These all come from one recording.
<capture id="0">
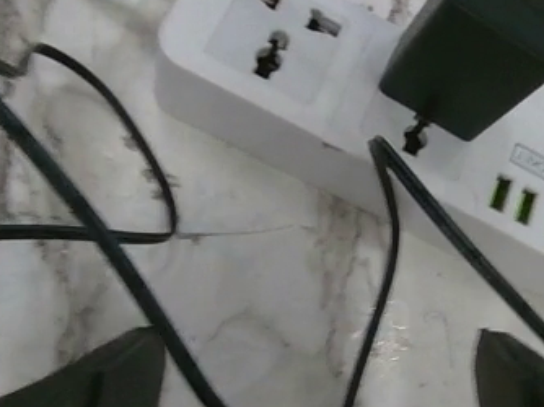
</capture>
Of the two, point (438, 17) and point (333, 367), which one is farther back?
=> Point (333, 367)
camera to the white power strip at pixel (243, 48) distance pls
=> 19.3 cm
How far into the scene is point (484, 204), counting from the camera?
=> 19.1 cm
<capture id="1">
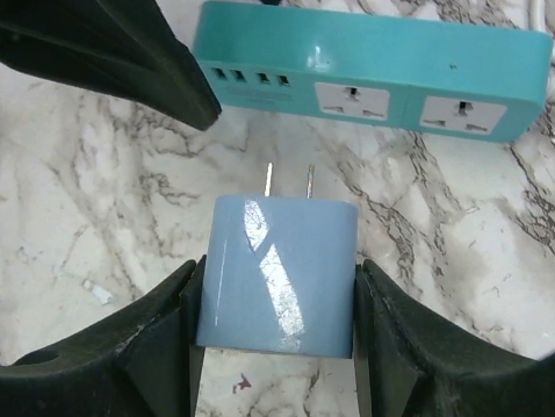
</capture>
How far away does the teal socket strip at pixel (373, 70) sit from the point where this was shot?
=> 19.0 cm
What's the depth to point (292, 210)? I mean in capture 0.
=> 21.2 cm
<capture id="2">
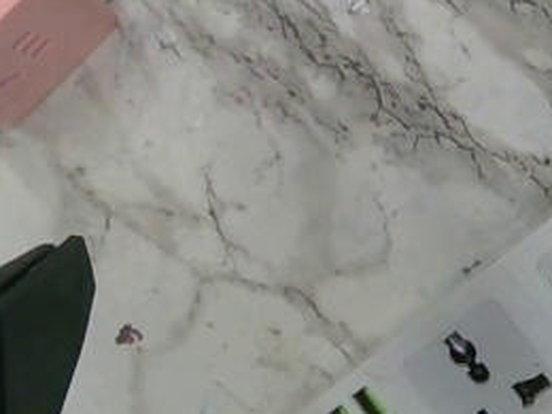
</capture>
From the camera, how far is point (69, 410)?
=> 30.7 cm
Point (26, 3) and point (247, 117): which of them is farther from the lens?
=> Point (247, 117)
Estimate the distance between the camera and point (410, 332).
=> 24.7 cm
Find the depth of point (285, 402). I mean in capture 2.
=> 28.8 cm
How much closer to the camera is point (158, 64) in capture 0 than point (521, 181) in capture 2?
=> 7.4 cm
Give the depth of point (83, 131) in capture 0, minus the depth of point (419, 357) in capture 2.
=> -3.8 cm
